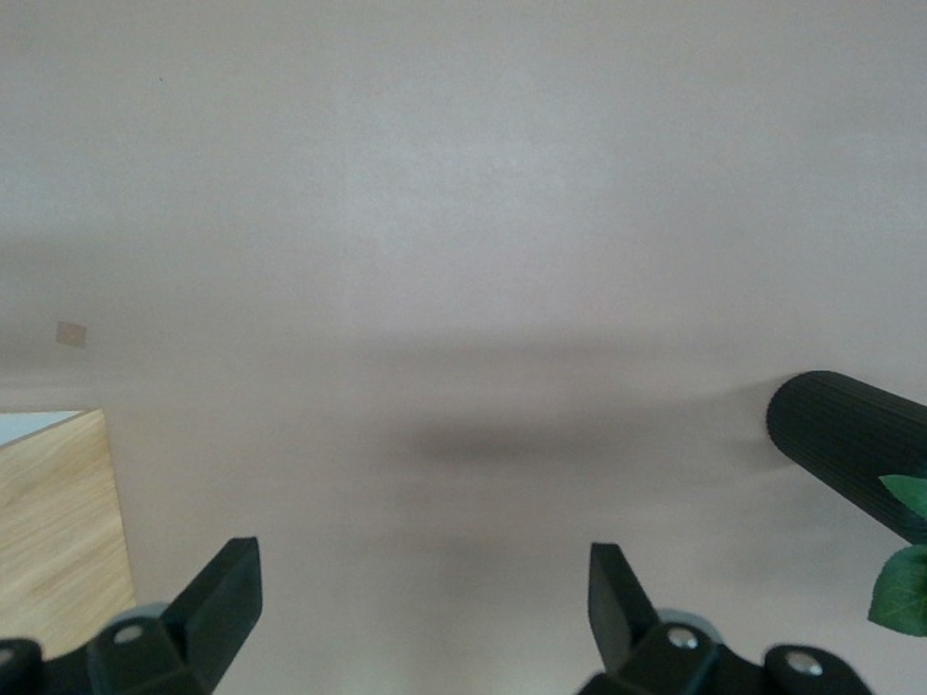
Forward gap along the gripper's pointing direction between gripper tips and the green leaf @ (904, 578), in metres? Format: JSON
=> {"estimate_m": 0.158}
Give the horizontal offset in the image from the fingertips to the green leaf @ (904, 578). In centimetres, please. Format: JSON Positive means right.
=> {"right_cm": 27.6}
